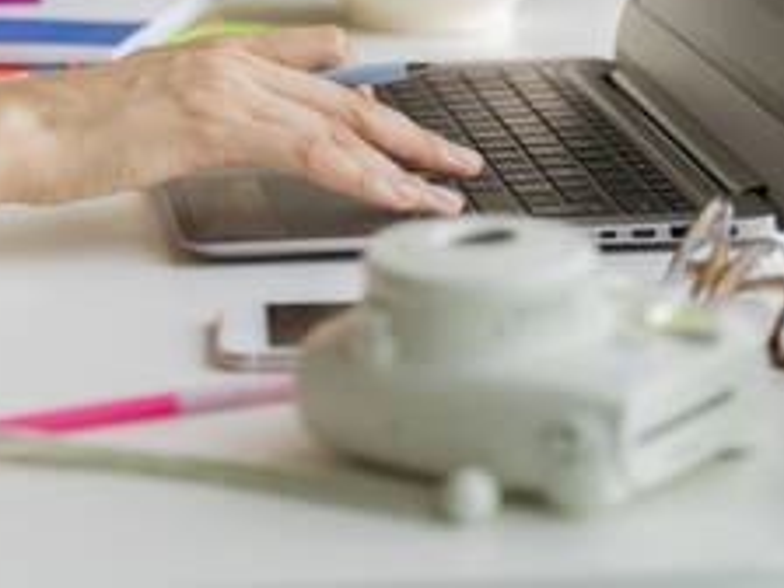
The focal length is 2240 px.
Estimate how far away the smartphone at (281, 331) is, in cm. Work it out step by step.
Edge pixels: (218, 314), (346, 310)
Actual span across the view: about 4.8 cm
Span in pixels = sqrt((346 - 218)^2 + (314 - 310)^2) = 128 px
Depth = focal length * actual span / span in pixels = 2240 * 4.8 / 128 = 84.0 cm
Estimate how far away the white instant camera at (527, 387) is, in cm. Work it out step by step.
Edge pixels: (294, 370), (762, 367)
Actual span across the view: about 14.2 cm
Span in pixels = sqrt((762 - 294)^2 + (370 - 367)^2) = 468 px
Depth = focal length * actual span / span in pixels = 2240 * 14.2 / 468 = 68.0 cm
